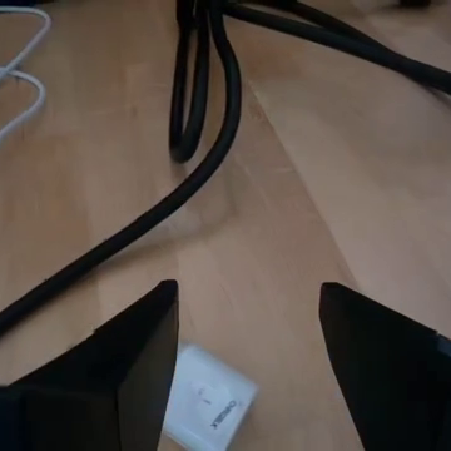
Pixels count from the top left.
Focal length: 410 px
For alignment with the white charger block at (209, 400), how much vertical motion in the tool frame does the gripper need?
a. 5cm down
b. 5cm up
a
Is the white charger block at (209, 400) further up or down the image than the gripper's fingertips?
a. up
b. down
b
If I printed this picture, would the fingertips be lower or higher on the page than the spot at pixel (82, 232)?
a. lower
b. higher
a
